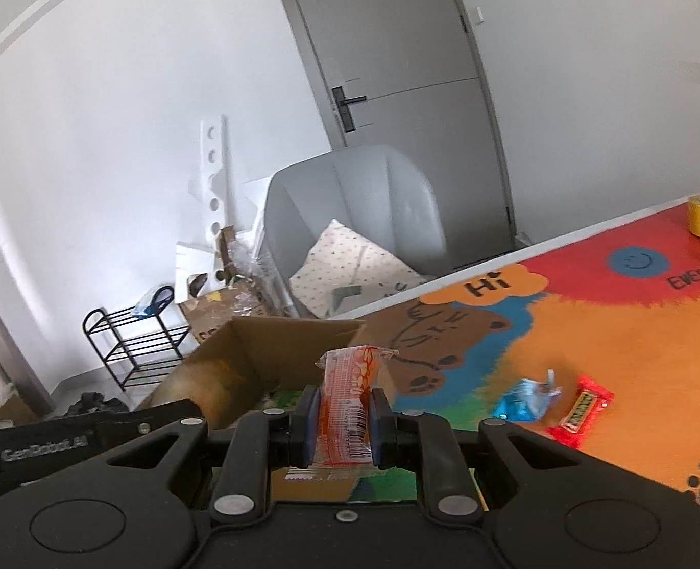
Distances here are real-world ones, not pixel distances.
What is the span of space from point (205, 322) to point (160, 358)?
2.110 feet

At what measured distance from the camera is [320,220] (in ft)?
3.493

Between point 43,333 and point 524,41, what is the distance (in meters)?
3.214

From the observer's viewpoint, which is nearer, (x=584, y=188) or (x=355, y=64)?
(x=584, y=188)

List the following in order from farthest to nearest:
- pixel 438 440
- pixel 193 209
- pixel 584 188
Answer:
pixel 193 209 → pixel 584 188 → pixel 438 440

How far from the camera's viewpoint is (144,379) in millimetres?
1987

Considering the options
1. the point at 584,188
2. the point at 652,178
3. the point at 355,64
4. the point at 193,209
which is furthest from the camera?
the point at 193,209

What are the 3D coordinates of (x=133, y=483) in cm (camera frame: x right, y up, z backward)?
(-4.0, -3.6, -5.4)

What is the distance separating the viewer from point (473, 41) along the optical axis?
1.608 m

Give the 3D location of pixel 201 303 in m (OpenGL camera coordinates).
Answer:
(-0.688, -0.082, -1.682)

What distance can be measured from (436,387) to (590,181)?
129.5 centimetres

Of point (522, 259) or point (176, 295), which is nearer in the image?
point (522, 259)

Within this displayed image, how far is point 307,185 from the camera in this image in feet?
3.477

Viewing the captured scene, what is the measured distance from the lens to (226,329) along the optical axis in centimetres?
35.5

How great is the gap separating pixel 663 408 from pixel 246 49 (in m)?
1.974

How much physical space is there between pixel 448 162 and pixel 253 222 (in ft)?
3.431

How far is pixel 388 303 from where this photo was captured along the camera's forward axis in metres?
0.516

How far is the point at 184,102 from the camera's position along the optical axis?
1615 millimetres

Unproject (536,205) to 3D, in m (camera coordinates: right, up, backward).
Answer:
(0.929, 0.405, -1.720)

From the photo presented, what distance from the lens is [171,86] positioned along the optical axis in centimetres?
157.1

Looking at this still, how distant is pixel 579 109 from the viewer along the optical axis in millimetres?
1099

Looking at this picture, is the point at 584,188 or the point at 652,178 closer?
the point at 652,178

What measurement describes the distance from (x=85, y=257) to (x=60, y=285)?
1.019ft
